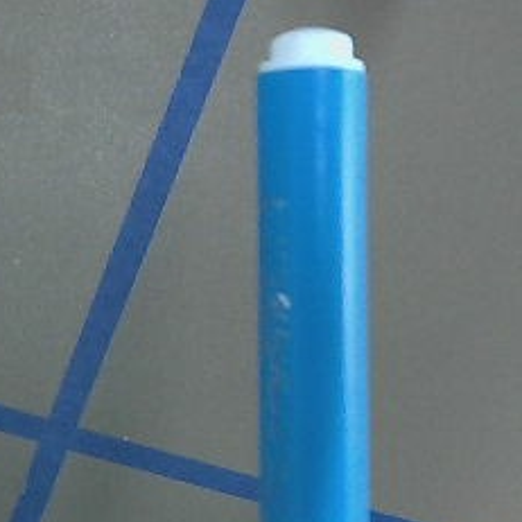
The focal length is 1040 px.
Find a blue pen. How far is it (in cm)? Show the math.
Location: (315, 80)
Edges: (262, 357), (368, 356)
Apparent size = √((368 - 262)² + (357 - 356)²) = 106 px
Actual size ≈ 1.3 cm
Depth = focal length × actual size / apparent size = 1040 × 1.3 / 106 = 12.8 cm
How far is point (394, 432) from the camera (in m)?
0.355
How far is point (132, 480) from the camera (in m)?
0.360
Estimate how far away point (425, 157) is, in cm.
31.6
